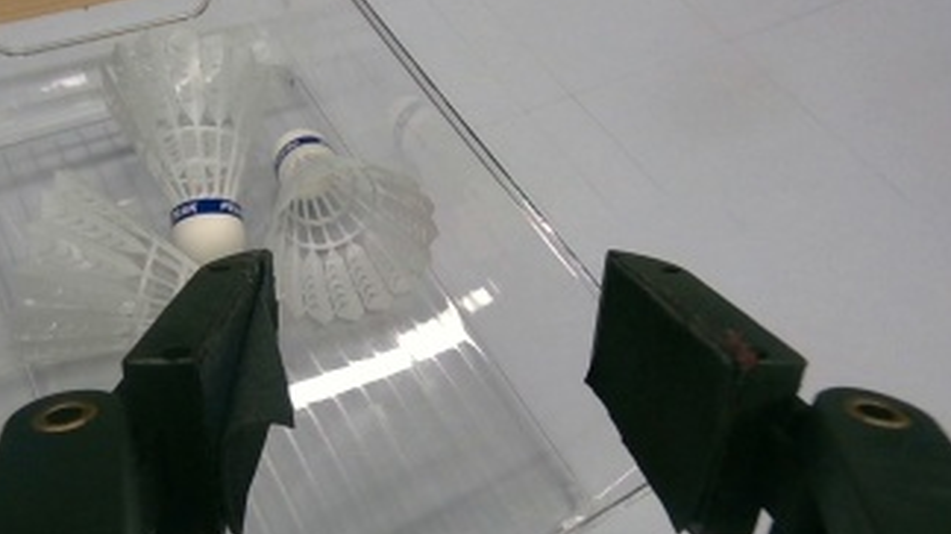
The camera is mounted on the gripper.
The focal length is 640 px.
Estimate the distance between the camera and the white plastic shuttlecock at pixel (350, 236).
Roughly 254 mm.

100 mm: is the white plastic shuttlecock at pixel (350, 236) wider than that?
Nope.

